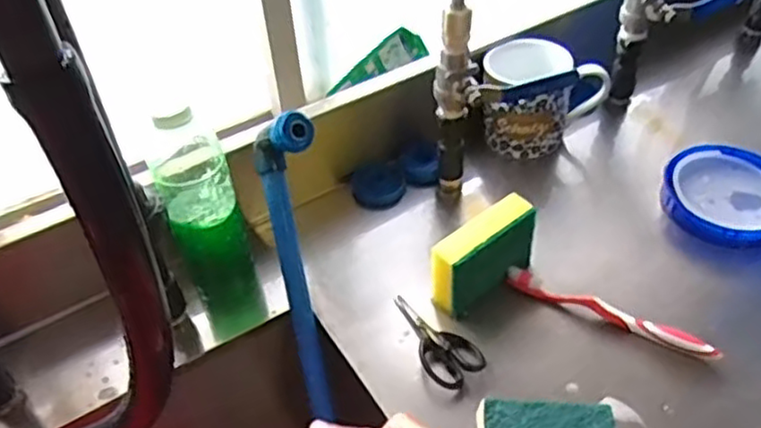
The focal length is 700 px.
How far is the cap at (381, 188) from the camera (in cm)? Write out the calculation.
Edges: (350, 184), (406, 184)
Actual size across the view ≈ 6.0 cm
Apparent size = 406 − 350 = 56 px
Depth = focal length × actual size / apparent size = 700 × 6.0 / 56 = 75.0 cm
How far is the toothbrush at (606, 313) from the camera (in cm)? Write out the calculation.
Edges: (507, 275), (720, 357)
Actual size across the view ≈ 20.1 cm
Apparent size = √((720 − 507)² + (357 − 275)²) = 228 px
Depth = focal length × actual size / apparent size = 700 × 20.1 / 228 = 61.7 cm
